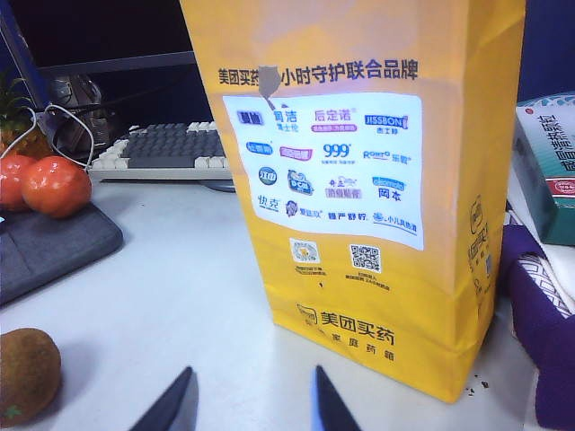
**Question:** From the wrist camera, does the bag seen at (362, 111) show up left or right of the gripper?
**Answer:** right

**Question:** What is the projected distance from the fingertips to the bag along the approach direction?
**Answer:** approximately 12.9 cm

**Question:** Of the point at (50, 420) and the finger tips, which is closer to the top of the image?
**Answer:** the finger tips

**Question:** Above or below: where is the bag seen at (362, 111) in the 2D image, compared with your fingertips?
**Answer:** above

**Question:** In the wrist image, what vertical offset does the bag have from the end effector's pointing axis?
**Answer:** up by 2.2 cm

